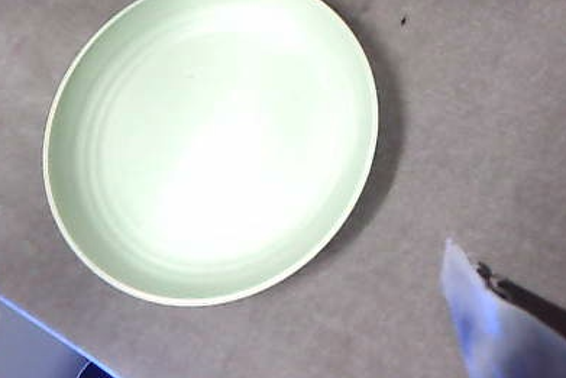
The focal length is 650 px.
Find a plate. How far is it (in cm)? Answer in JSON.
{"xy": [212, 132], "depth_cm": 38.3}
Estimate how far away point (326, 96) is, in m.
0.36
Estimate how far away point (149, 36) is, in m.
0.41
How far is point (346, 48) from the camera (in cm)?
36.2
